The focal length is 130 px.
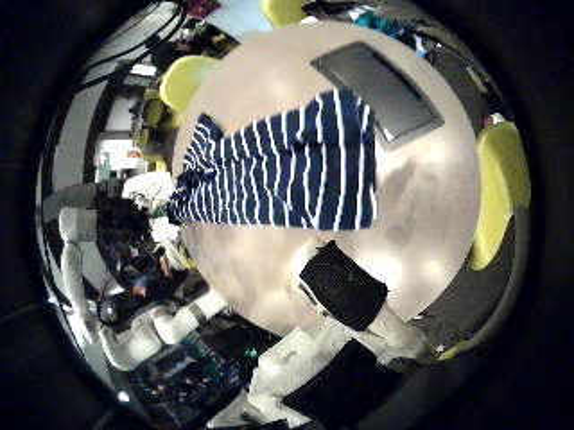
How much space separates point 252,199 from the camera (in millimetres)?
256

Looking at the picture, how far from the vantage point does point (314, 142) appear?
176mm

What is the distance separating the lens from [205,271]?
17.20 inches

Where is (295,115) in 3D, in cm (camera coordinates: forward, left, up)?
(17.1, -1.8, 14.0)

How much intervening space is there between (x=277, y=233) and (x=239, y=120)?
269mm

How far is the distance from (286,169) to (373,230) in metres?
0.168

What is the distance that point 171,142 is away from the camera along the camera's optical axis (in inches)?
81.96

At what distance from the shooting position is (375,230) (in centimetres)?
17.7

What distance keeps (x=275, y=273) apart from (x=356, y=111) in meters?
0.316

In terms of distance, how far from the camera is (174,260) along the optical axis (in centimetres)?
124.2

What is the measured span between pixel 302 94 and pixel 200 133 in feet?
1.023

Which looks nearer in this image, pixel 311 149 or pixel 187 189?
pixel 311 149

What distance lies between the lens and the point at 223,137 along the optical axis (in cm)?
29.9

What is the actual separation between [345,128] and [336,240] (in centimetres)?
16.7

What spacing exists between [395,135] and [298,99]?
0.174 meters

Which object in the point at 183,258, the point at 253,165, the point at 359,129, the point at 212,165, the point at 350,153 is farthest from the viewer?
the point at 183,258

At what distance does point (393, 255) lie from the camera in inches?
6.52

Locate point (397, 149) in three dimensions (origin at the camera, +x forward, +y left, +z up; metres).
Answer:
(0.146, -0.165, 0.089)

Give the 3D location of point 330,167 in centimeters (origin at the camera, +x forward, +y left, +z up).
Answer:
(17.5, -6.7, 6.1)

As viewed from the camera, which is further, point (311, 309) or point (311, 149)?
point (311, 309)

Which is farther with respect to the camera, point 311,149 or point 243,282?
point 243,282

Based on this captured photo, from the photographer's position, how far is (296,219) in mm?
219

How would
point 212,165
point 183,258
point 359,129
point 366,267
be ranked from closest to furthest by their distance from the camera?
point 359,129, point 366,267, point 212,165, point 183,258
